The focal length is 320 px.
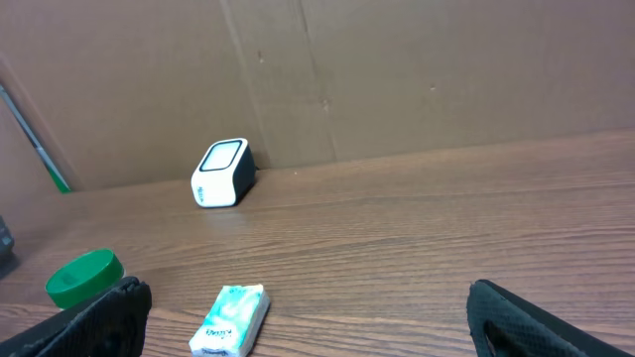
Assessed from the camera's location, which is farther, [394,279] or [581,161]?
[581,161]

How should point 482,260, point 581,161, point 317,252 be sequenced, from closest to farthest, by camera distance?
point 482,260, point 317,252, point 581,161

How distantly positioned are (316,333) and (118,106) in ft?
2.348

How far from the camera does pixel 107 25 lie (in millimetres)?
656

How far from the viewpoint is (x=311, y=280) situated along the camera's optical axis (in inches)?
14.48

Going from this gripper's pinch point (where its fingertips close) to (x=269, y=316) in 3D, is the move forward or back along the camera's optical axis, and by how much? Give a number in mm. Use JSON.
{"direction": "forward", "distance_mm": 239}

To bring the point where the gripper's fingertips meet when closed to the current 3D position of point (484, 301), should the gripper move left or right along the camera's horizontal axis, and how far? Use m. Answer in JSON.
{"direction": "right", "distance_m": 0.046}

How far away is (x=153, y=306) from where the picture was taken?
39.0 cm

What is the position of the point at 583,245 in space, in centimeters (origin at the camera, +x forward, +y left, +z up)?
(32.0, -27.0, -6.9)

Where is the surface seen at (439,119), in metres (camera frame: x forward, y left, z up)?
(0.570, -0.221, 0.103)

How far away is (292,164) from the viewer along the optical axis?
2.268 feet

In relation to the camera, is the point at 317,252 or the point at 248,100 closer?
the point at 317,252

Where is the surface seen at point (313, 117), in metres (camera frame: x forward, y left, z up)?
(0.630, 0.003, 0.117)

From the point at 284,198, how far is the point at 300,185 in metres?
0.046

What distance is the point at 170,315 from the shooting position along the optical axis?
369 mm

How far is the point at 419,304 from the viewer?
11.94 inches

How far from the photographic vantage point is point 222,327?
0.978 ft

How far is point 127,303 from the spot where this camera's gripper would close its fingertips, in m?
0.051

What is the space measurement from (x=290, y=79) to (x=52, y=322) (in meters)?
0.581

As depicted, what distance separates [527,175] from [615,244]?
15.7 centimetres

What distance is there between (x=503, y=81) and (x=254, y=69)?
435mm

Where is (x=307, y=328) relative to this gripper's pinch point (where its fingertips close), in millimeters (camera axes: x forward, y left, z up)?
(214, 7, -111)

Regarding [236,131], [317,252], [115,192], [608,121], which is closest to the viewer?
[317,252]

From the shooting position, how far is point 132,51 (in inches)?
26.31

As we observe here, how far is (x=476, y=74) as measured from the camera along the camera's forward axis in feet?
1.714

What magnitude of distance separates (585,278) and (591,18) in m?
0.388
